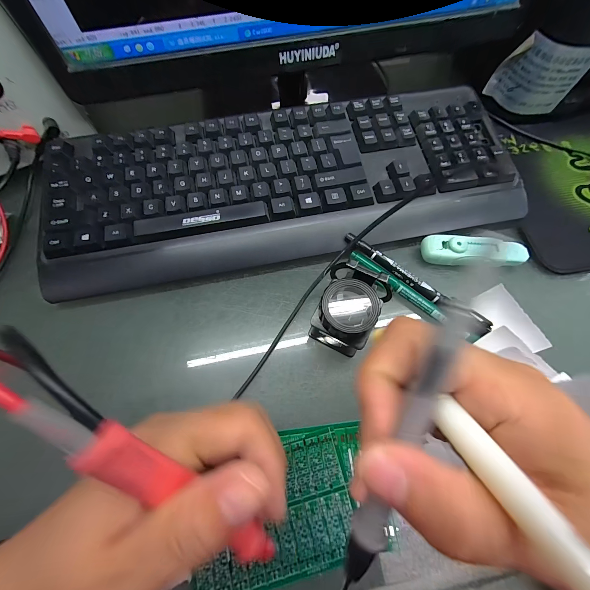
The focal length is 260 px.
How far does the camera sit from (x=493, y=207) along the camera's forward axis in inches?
9.79

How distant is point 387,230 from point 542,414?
0.651 feet

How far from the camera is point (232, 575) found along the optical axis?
0.148 meters

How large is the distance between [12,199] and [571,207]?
1.866 ft

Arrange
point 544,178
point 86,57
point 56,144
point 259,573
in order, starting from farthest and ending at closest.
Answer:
1. point 544,178
2. point 56,144
3. point 86,57
4. point 259,573

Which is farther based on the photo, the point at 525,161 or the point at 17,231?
the point at 525,161

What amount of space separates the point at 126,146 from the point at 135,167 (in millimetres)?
26

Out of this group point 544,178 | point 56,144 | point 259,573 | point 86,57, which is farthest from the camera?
point 544,178

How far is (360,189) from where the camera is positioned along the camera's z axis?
0.761 ft

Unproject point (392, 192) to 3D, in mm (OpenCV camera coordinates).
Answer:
(89, -94, 236)

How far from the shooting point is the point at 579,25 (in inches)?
9.32

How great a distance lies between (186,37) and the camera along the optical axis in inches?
8.56

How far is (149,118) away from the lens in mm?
419

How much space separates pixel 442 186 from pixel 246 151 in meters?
0.186

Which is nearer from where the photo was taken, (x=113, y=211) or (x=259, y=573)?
(x=259, y=573)

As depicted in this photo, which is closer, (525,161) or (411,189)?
(411,189)

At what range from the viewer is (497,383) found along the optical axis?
8.1 centimetres

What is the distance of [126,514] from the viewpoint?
8.6 centimetres

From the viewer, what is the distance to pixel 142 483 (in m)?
0.081

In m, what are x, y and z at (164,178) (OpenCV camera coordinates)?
(-0.117, -0.105, 0.233)

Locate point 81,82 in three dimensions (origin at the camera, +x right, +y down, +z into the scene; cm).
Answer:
(-20.2, -20.1, 24.5)

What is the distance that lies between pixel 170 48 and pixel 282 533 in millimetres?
374

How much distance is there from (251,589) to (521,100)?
19.26 inches
